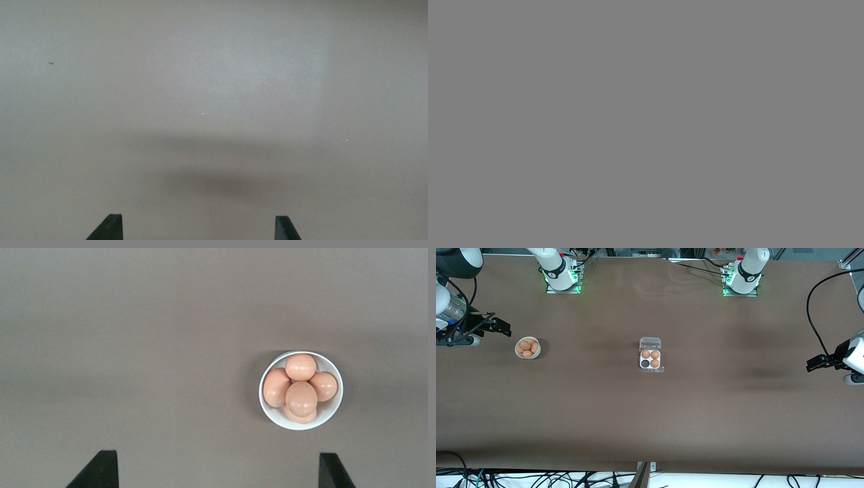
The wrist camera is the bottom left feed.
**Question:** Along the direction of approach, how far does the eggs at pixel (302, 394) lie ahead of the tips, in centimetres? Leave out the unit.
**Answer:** 28.2

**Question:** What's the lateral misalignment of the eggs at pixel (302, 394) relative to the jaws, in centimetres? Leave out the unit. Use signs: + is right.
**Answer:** 9.0

